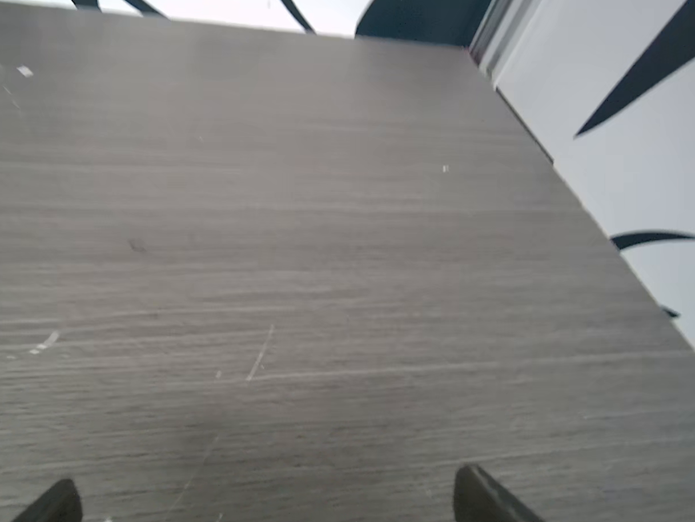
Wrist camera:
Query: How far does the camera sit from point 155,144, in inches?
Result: 9.0 in
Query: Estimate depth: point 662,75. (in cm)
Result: 33.2 cm
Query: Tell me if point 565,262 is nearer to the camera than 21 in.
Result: Yep
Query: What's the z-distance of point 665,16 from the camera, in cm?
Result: 33.2 cm
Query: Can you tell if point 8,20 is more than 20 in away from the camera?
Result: Nope
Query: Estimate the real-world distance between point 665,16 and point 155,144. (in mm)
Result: 382 mm
